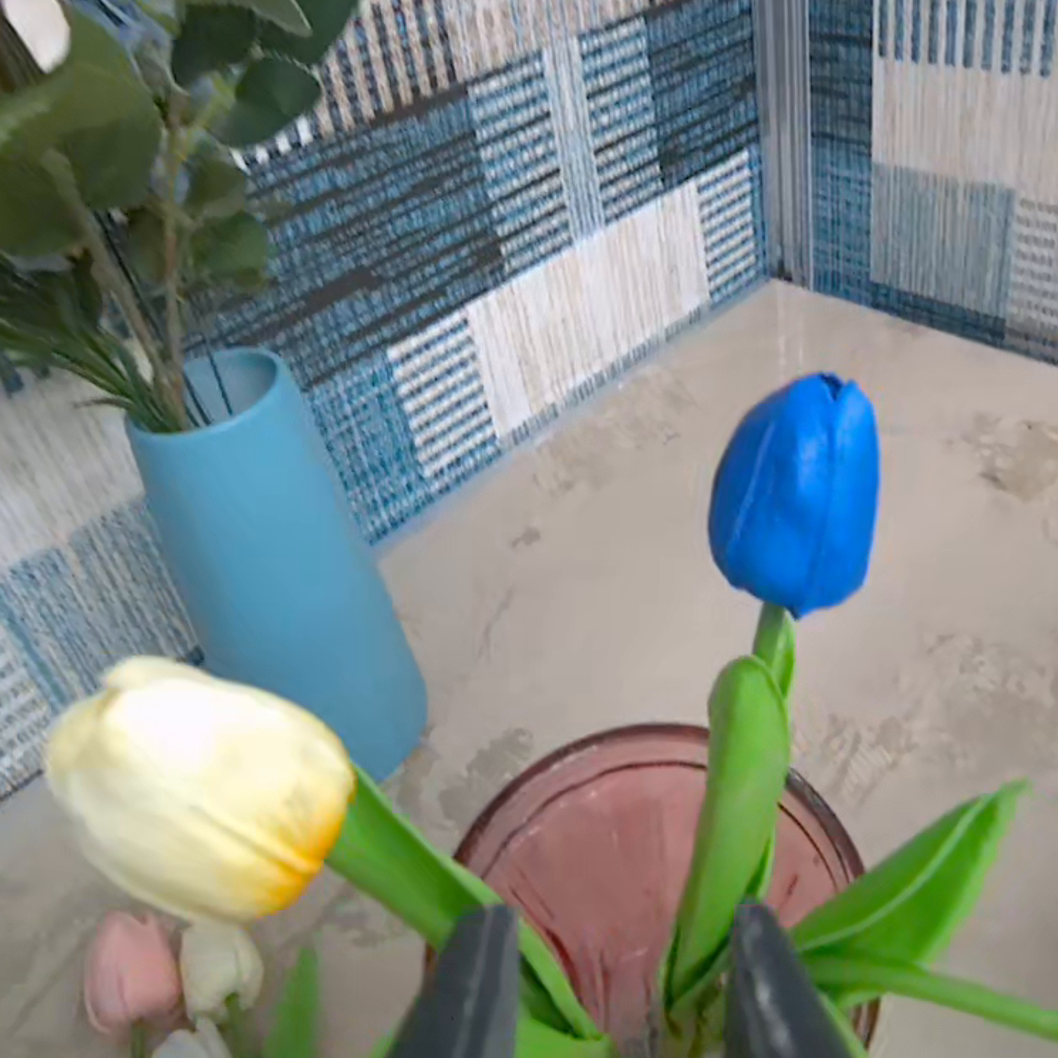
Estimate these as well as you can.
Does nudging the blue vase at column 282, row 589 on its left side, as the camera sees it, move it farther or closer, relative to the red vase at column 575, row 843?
closer
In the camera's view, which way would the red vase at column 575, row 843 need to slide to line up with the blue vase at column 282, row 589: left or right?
left
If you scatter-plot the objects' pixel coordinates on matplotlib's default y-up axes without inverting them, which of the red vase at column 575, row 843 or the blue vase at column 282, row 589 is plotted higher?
the red vase
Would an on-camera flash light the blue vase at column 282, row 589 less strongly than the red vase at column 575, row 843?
yes
